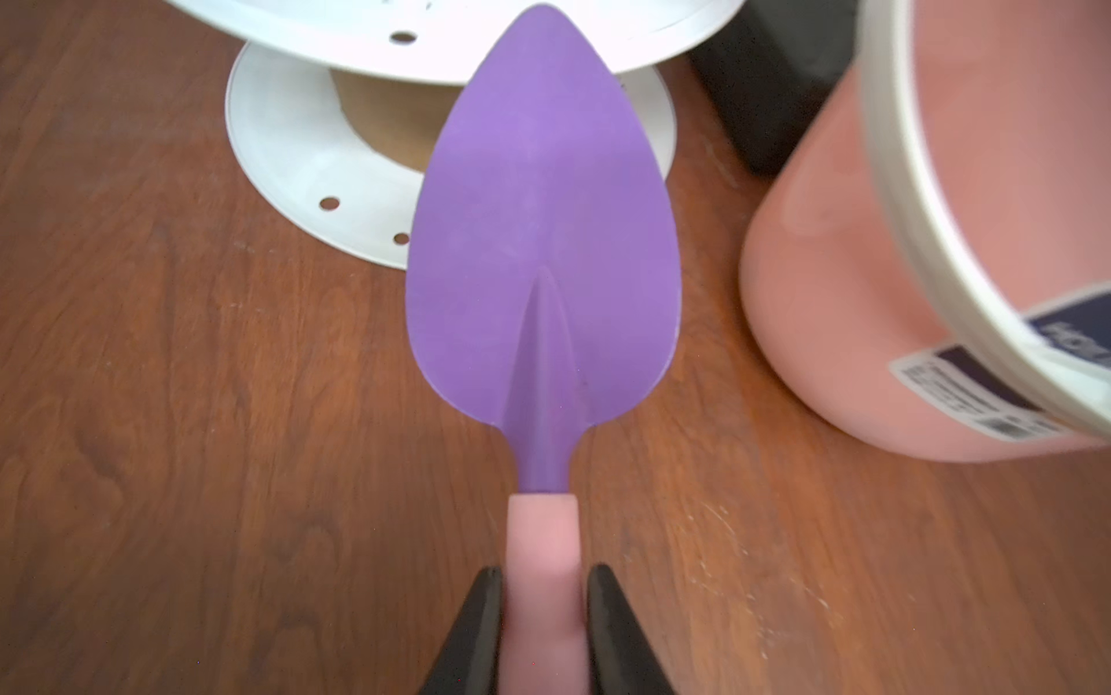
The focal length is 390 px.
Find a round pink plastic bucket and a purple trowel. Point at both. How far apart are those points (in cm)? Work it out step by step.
Round pink plastic bucket: pixel (927, 256), depth ≈ 10.3 cm
Purple trowel: pixel (541, 283), depth ≈ 11.0 cm
Gap across the image ≈ 10.2 cm
Depth gap = 11.0 - 10.3 = 0.7 cm
Total distance = √(gap across the image² + depth gap²) = √(10.2² + 0.7²) = 10.2 cm
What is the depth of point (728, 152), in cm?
28.2
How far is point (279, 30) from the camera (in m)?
0.126
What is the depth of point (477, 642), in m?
0.068
